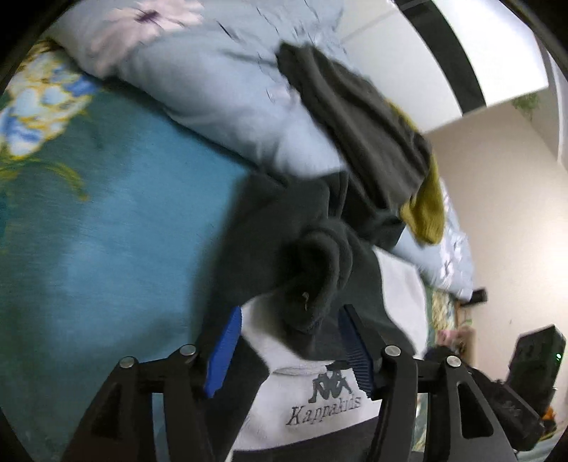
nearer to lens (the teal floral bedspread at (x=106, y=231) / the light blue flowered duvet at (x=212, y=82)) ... the teal floral bedspread
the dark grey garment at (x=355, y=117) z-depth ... 0.283 metres
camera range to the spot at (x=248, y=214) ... 0.201 metres
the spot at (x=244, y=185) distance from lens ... 0.217 metres
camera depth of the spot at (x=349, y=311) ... 0.104 metres
